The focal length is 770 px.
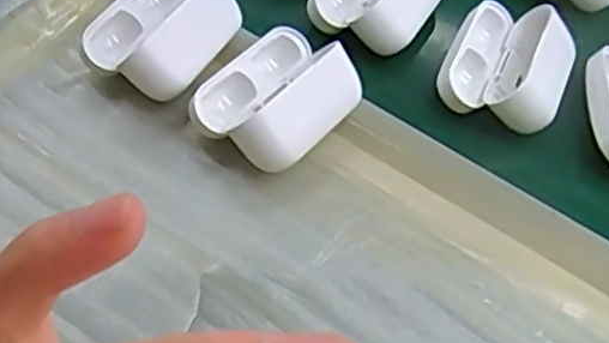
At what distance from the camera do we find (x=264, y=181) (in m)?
0.32

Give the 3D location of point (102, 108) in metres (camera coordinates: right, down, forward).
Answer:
(-0.088, -0.027, 0.333)

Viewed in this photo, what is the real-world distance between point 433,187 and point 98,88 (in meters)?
0.15

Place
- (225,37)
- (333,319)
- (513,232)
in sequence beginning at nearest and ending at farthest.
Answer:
(333,319), (513,232), (225,37)

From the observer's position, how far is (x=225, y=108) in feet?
1.06

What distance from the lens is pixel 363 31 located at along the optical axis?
1.182 ft

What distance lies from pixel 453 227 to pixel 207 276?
100 mm

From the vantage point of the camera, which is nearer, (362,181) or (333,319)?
(333,319)

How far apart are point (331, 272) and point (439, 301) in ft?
0.14

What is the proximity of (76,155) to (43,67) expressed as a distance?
0.05 meters

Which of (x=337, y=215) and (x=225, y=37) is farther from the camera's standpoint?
(x=225, y=37)

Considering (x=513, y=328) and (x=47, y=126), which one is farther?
(x=47, y=126)

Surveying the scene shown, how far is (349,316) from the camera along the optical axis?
11.04 inches

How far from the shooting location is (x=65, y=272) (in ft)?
0.36

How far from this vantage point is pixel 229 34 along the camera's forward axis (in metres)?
0.34

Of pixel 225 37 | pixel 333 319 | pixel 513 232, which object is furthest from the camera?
pixel 225 37

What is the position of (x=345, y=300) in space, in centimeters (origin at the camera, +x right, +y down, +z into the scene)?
(1.5, 4.7, 28.4)

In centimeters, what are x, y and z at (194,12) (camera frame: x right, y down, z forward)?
(-4.8, -6.9, 33.2)

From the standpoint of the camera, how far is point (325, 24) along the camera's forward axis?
1.206 ft

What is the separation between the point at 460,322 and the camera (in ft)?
0.94

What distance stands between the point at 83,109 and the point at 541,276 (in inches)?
7.92

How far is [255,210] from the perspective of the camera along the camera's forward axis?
305 mm

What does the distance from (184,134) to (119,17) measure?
0.204 ft
